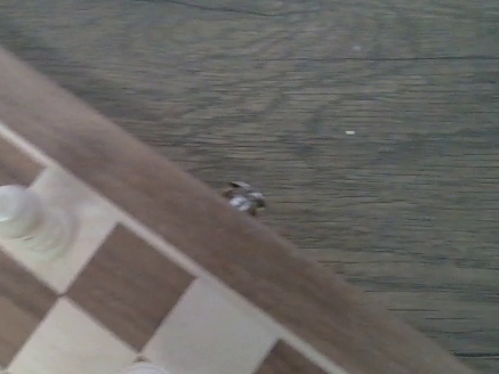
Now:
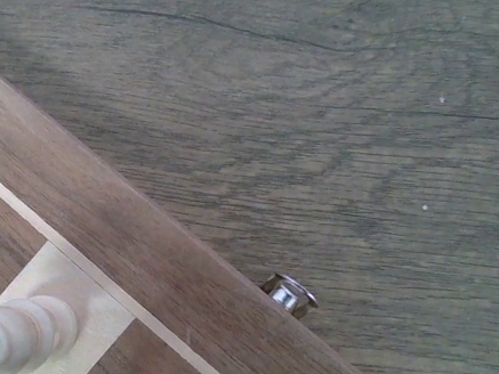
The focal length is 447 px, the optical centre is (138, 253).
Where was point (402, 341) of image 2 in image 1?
[341, 240]
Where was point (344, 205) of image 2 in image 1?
[285, 136]
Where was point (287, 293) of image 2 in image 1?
[241, 200]
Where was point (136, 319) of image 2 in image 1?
[118, 222]
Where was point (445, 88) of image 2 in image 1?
[359, 38]
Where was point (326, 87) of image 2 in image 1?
[263, 44]
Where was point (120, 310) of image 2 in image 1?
[105, 216]
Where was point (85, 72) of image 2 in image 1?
[68, 47]
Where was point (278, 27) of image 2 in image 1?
[221, 1]
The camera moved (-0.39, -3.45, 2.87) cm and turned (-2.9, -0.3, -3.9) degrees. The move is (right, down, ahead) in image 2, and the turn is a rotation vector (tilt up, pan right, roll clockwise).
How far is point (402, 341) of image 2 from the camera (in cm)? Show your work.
In image 1: (341, 240)
Lens distortion: small
Corrected for the turn = (341, 240) rotated by (2.9, 0.3, 3.9) degrees = (345, 231)
Shift in y = 231 - 341 = -110 px
Pixels from centre = 231 - 253 = -22 px
Depth = (focal length * move down - pixels from centre * move ahead) / shift = (447 * (-3.45) - (-22) * 2.87) / (-110) = (-1542.15 - (-63.14)) / (-110) = -1479.01 / (-110) = 13.4 cm
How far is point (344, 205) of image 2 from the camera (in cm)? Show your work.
In image 1: (285, 136)
Lens distortion: small
Corrected for the turn = (285, 136) rotated by (2.9, 0.3, 3.9) degrees = (298, 122)
Shift in y = 122 - 205 = -83 px
Pixels from centre = 122 - 253 = -131 px
Depth = (focal length * move down - pixels from centre * move ahead) / shift = (447 * (-3.45) - (-131) * 2.87) / (-83) = (-1542.15 - (-375.97)) / (-83) = -1166.18 / (-83) = 14.1 cm
